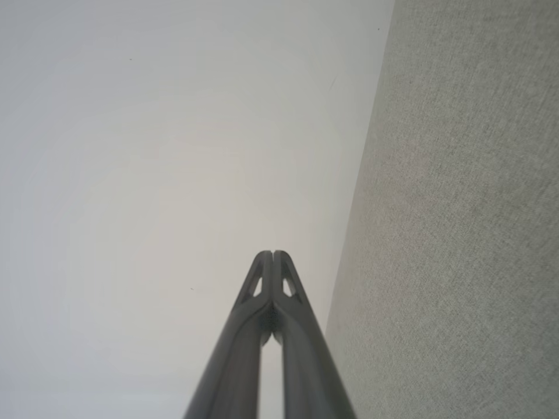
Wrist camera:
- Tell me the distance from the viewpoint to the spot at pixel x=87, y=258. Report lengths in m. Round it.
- About 0.67 m from the camera.
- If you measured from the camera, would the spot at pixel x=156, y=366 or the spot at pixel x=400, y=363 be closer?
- The spot at pixel x=400, y=363 is closer to the camera.
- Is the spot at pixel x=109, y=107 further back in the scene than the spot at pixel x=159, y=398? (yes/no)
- no
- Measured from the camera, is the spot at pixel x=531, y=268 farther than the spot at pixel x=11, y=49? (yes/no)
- no
